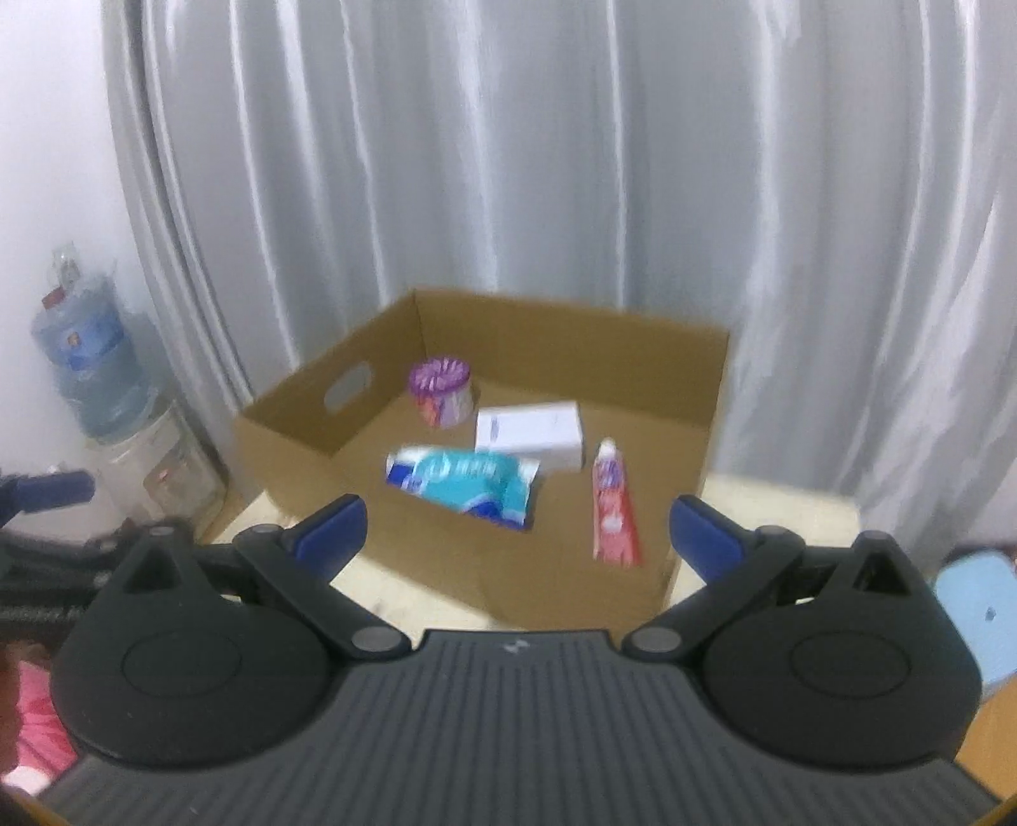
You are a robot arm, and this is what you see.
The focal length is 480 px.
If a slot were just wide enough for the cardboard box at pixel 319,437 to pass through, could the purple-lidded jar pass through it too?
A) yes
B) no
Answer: A
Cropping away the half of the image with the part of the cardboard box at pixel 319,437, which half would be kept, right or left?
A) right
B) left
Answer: A
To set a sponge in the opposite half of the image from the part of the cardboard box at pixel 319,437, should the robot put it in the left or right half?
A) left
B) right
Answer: B
